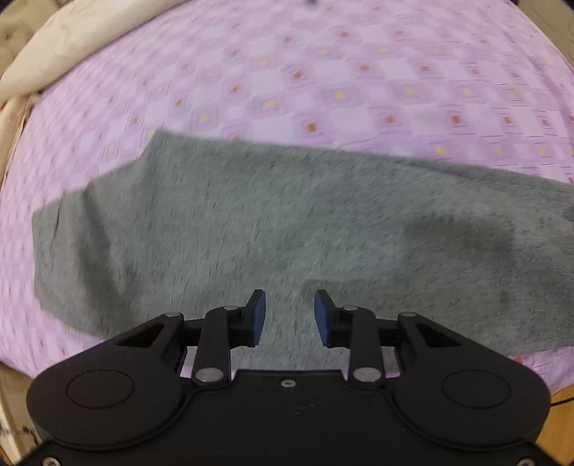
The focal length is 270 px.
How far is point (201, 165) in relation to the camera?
0.258m

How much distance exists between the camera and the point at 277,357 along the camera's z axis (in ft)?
0.681

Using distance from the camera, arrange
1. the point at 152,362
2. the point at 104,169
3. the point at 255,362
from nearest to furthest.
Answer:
the point at 152,362
the point at 255,362
the point at 104,169

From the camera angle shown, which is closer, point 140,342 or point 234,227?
point 140,342

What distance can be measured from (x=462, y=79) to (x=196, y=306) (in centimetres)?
40.6

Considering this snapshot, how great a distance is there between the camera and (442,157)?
22.3cm

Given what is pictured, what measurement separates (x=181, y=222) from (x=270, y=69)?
0.215 metres

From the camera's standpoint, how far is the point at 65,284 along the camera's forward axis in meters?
0.258

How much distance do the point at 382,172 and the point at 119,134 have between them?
13.45 inches

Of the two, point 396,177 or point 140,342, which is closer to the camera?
point 140,342

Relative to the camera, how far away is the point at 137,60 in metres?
0.373

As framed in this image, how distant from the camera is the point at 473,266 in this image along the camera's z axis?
19.2cm

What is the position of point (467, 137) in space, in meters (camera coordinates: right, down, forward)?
(0.191, -0.105, 0.225)

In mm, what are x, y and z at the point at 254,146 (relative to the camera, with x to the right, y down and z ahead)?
(-34, -89, 255)

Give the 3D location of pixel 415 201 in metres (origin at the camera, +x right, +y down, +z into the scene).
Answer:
(0.111, -0.030, 0.215)

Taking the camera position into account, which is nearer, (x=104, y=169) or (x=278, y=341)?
(x=278, y=341)

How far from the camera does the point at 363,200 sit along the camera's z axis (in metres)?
0.223

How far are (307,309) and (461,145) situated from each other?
224 millimetres

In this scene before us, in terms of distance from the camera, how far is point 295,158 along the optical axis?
242mm

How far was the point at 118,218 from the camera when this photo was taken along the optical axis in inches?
10.42

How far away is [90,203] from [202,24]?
0.377 m

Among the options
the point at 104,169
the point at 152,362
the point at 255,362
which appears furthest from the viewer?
the point at 104,169

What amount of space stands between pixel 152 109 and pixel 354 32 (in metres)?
0.302
